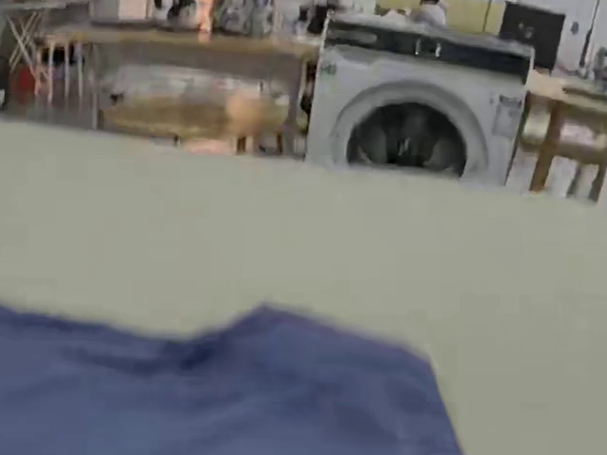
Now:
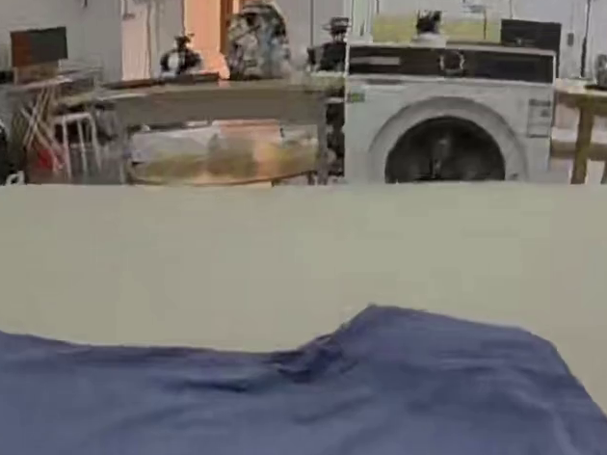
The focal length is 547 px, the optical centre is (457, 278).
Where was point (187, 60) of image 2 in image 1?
[181, 1]
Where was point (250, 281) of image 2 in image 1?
[173, 257]
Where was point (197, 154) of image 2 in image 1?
[171, 99]
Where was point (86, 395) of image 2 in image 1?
[1, 356]
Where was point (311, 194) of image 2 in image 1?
[257, 169]
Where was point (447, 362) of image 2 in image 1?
[321, 373]
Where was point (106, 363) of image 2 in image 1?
[23, 326]
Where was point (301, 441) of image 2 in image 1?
[175, 428]
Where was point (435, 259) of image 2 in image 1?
[354, 257]
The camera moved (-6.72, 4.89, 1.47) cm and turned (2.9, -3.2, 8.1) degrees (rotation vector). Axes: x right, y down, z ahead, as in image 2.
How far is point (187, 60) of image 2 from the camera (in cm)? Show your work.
In image 1: (181, 1)
Lens distortion: too large to triangulate
Depth ≈ 333.0 cm
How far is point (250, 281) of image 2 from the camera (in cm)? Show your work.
In image 1: (173, 257)
Lens distortion: too large to triangulate
Depth ≈ 61.0 cm
